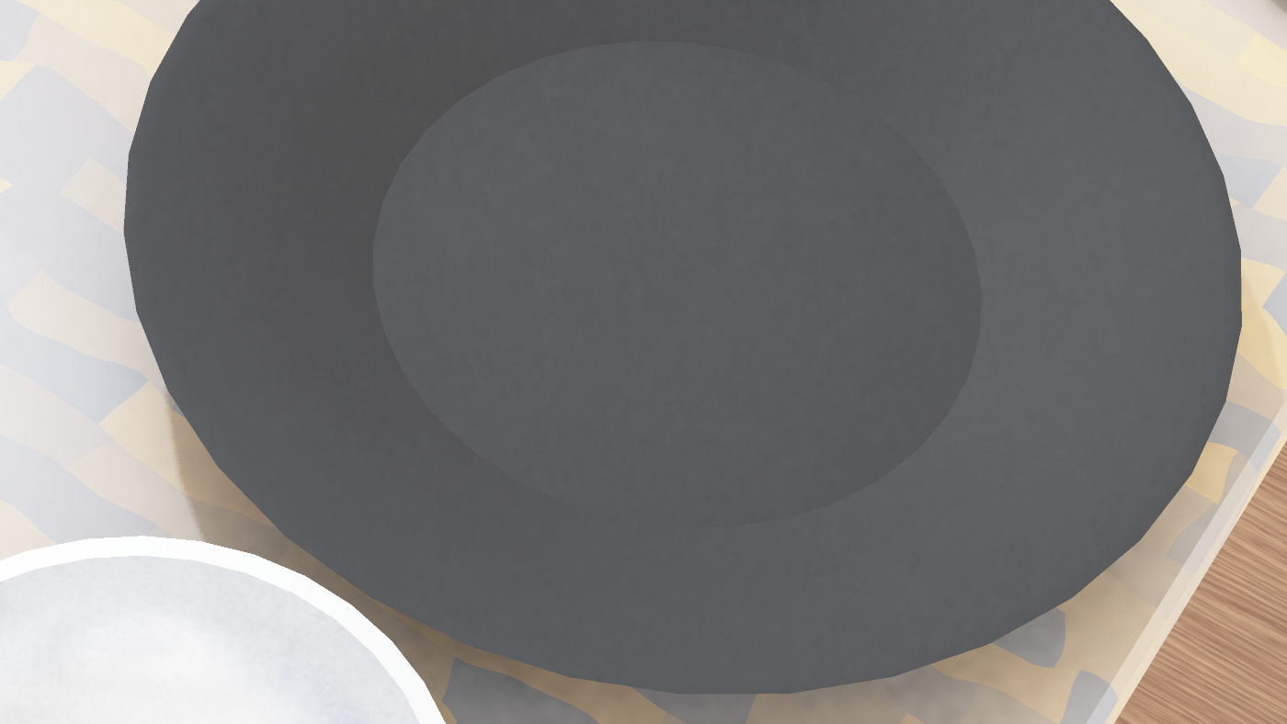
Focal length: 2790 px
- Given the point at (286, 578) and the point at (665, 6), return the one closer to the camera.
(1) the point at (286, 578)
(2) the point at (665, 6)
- 1
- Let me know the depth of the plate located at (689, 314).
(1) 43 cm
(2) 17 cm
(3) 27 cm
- 1
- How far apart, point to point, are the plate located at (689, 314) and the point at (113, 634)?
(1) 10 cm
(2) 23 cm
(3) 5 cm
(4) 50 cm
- 1
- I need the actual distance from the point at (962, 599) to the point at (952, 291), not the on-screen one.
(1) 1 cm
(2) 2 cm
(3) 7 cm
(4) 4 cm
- 3
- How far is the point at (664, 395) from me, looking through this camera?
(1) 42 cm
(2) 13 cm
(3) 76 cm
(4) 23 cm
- 1
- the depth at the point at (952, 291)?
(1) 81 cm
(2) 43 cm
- 2
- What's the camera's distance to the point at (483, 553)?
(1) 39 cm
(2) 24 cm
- 1
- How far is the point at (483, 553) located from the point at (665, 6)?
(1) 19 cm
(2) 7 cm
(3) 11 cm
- 3
